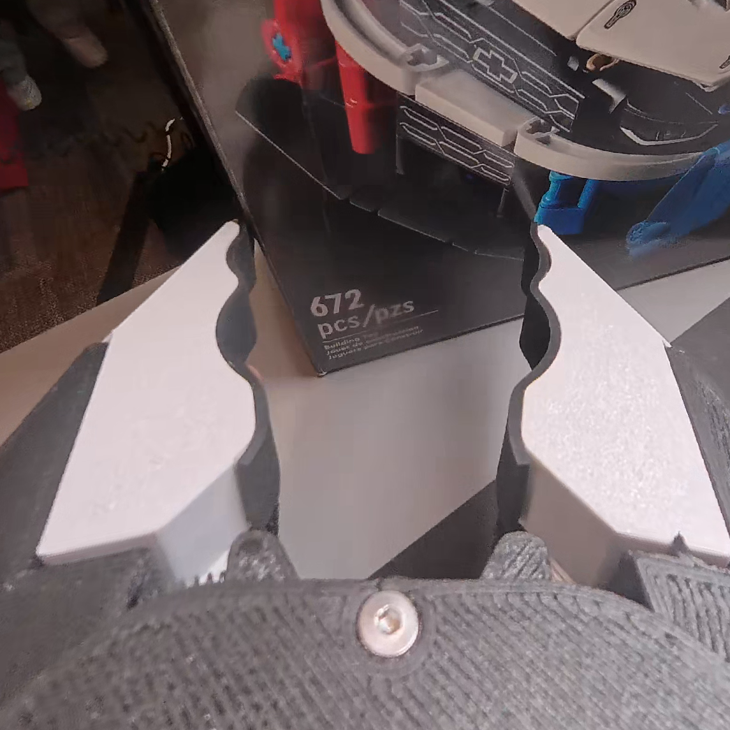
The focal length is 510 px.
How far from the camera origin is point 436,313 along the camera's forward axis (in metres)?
0.174

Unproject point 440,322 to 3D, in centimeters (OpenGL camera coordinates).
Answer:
(2.7, 1.7, -17.9)

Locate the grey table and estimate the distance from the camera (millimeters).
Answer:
(375, 456), 177 millimeters

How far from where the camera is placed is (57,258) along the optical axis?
1.258 m

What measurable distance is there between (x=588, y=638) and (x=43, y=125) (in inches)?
76.67

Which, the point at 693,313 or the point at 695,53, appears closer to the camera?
the point at 695,53

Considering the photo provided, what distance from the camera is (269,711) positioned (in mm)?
51

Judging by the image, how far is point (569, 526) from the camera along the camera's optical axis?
0.070 meters

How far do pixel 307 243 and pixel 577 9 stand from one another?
0.081 meters

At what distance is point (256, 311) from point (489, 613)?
0.558ft

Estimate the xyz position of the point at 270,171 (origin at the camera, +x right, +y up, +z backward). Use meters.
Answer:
(-0.021, 0.044, -0.111)

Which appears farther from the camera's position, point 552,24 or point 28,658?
point 552,24

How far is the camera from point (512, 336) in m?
0.189

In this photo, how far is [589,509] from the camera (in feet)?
0.221

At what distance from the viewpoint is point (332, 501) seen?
0.172 metres

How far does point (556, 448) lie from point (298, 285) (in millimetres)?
92

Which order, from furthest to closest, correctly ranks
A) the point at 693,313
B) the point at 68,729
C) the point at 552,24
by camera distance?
1. the point at 693,313
2. the point at 552,24
3. the point at 68,729

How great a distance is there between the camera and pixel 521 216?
5.50 inches
